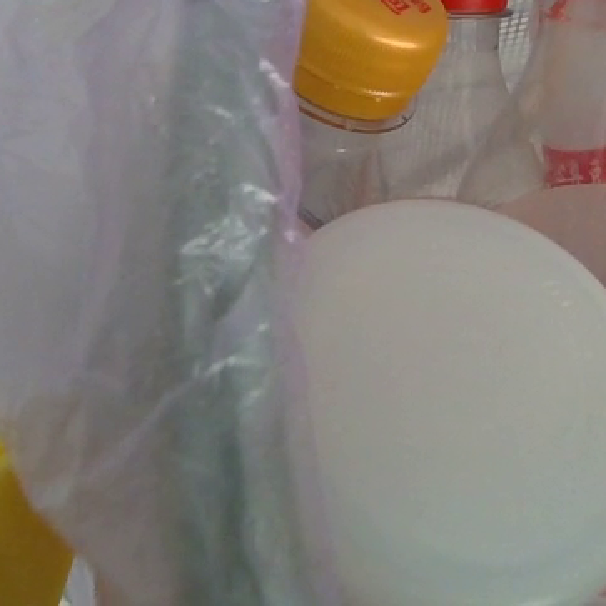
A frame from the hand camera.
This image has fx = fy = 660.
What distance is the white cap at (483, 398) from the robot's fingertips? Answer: My estimate: 29 millimetres.
